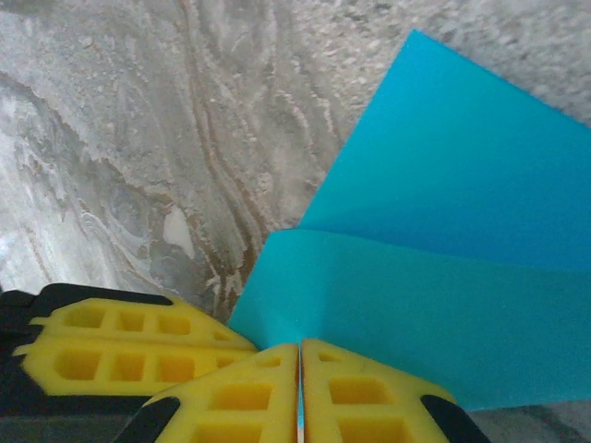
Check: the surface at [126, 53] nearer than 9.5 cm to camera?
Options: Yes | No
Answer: No
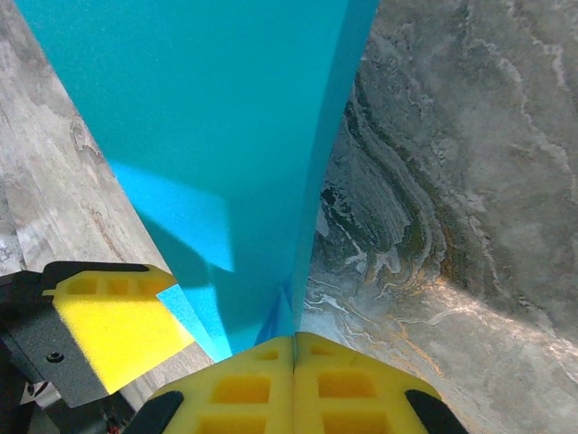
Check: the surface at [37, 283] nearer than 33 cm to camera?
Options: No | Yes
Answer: Yes
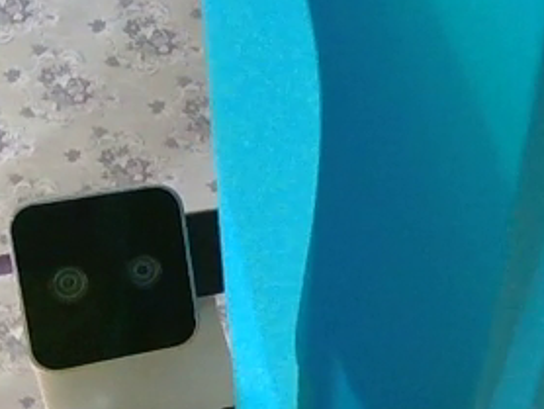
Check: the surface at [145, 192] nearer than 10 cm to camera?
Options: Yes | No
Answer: No
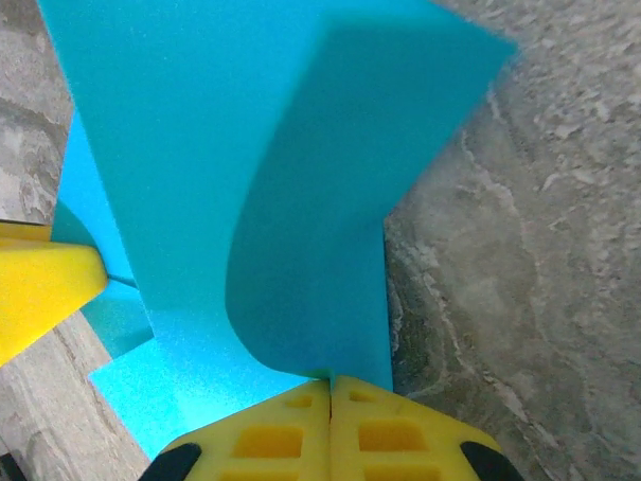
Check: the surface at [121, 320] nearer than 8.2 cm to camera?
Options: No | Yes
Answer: No
